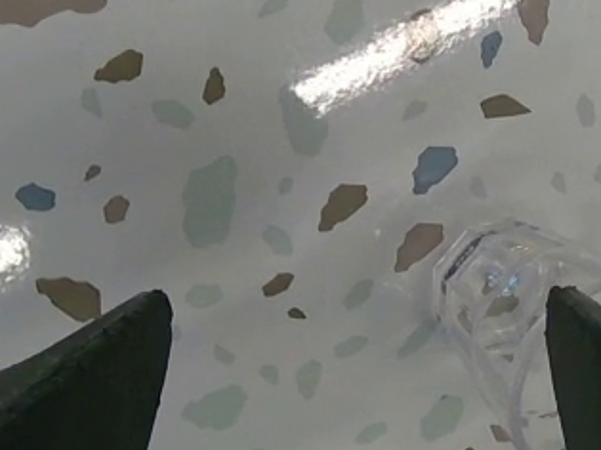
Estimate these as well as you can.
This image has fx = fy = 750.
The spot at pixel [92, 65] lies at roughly 20.3 centimeters from the camera.
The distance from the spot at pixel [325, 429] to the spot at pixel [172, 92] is 12.5 centimeters.
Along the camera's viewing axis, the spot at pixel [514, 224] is 25.0 centimeters out.
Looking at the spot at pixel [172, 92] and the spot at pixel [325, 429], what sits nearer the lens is the spot at pixel [172, 92].
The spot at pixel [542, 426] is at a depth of 27.4 centimeters.
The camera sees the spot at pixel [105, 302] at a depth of 22.5 centimeters.
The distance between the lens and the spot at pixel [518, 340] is 26.4 centimeters.
